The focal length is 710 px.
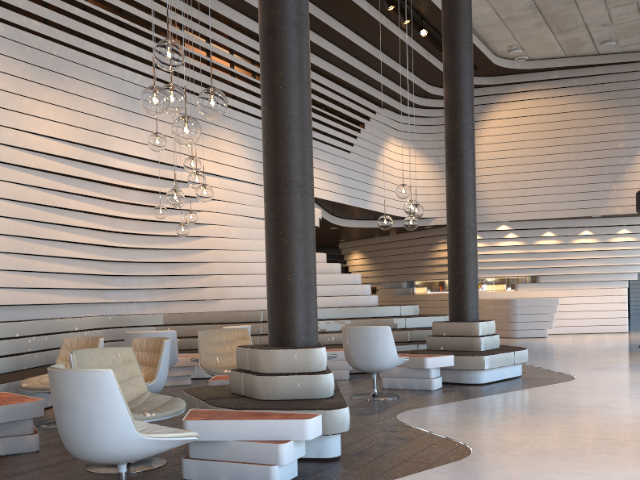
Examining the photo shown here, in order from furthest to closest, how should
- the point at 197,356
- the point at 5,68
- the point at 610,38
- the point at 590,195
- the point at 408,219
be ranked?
the point at 590,195 > the point at 610,38 > the point at 197,356 > the point at 408,219 > the point at 5,68

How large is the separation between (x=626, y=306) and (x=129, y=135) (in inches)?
527

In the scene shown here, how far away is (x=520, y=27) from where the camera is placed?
14.4 metres

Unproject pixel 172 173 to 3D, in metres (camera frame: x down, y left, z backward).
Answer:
(-0.88, 1.97, -9.54)

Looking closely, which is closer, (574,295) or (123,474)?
(123,474)

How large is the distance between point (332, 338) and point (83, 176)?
13.4ft

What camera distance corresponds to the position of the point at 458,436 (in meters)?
5.22

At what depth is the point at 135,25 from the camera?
9.10m

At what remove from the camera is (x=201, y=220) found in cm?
1009

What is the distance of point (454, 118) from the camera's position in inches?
363

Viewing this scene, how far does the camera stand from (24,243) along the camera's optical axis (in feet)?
24.5

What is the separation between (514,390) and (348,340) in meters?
1.93

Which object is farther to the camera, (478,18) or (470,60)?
(478,18)

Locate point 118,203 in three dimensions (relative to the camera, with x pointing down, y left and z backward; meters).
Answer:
(-0.46, 2.54, -8.94)

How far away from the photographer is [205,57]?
34.0ft

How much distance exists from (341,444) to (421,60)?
36.7ft

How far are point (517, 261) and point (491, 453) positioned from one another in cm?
1335

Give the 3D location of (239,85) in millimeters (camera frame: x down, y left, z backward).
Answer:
(-2336, 1233, -11064)

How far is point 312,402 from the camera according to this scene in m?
4.71

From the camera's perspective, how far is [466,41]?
929 cm

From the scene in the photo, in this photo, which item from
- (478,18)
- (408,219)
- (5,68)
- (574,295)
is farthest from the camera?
(574,295)

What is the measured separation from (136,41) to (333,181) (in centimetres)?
547

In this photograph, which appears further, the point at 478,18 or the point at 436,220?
the point at 436,220
